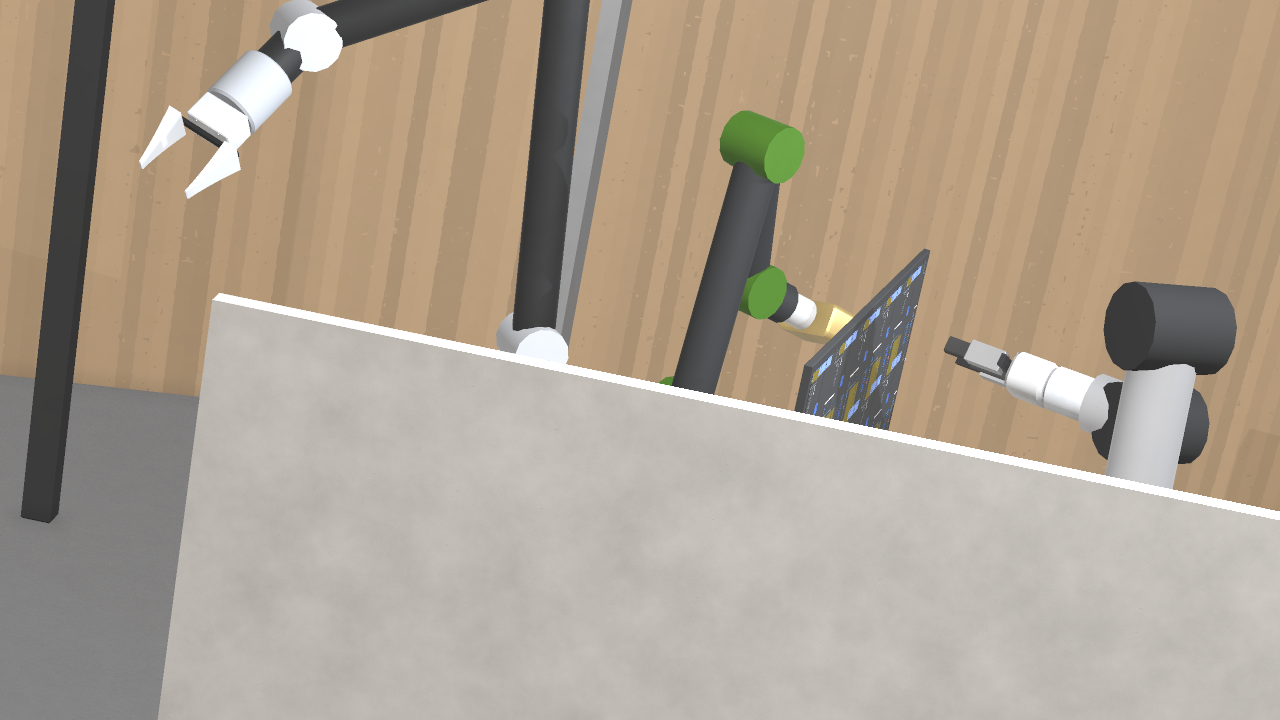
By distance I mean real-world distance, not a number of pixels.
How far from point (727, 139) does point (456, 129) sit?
2.779 meters

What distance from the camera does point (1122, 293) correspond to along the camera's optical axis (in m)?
2.222

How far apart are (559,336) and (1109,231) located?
3.198 metres

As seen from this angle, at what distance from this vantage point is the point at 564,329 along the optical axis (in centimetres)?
442.0

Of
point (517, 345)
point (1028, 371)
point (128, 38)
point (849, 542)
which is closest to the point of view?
point (849, 542)

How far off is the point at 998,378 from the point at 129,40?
10.234ft

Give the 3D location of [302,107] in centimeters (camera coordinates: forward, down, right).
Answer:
(528.8, -60.1, -80.3)

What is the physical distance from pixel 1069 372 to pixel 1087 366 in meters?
3.420

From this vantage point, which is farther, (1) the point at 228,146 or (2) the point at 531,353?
(2) the point at 531,353

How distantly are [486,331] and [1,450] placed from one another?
1.232m

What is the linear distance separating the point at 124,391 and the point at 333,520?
378.4cm

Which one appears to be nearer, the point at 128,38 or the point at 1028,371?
the point at 1028,371

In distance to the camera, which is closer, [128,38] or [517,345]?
[517,345]

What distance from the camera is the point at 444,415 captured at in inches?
68.88

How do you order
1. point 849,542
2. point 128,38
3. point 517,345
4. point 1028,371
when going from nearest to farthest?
point 849,542, point 1028,371, point 517,345, point 128,38

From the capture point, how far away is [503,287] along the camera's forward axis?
18.131 ft

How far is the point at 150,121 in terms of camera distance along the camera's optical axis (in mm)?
5238

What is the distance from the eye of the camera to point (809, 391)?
2.014m

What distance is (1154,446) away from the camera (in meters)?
2.218

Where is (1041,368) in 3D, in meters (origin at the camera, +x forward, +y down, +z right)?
(2.530, 0.010, 0.457)

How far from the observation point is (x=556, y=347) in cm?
285.9

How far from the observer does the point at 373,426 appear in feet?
5.767

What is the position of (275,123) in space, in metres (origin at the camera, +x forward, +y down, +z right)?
(5.290, -0.563, -0.867)
